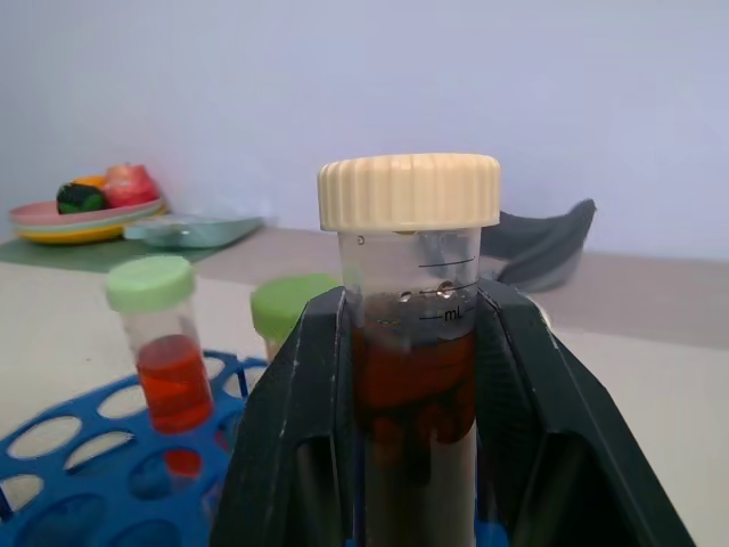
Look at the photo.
Prompt: What distance separates the spot at (502, 332) from the camera? Answer in a sentence.
Response: It's about 7.4 cm away.

Prompt: How far does the camera sit from the dark brown tube near (412, 343)? Tell me briefly.
Response: Somewhere near 7.7 cm.

Prompt: Quick one: depth of the spot at (288, 377)? Tell me briefly.
Response: 6.6 cm or so.

Prompt: Distance between the dark brown tube near (412, 343) and the spot at (376, 381) please
Answer in a sentence.
Response: The distance is about 1.0 cm.

Prompt: Say the depth of the spot at (112, 237). Answer in a sentence.
Response: I'd estimate 65.1 cm.

